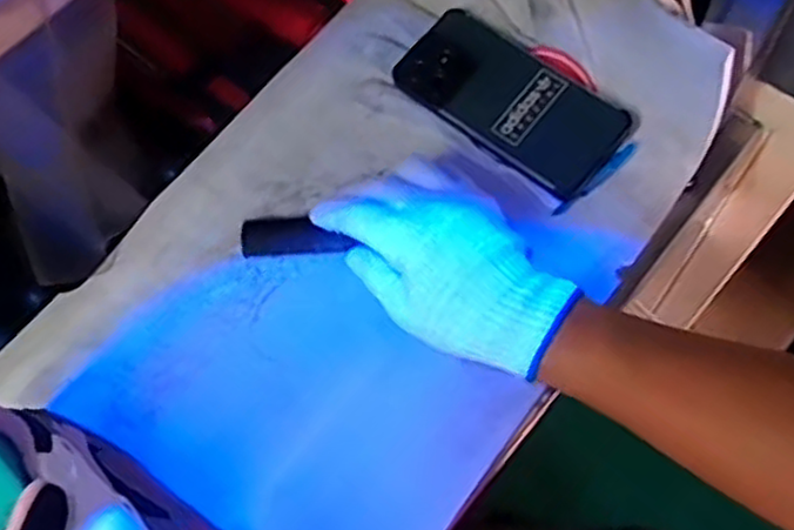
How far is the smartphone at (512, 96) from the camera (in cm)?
58.8
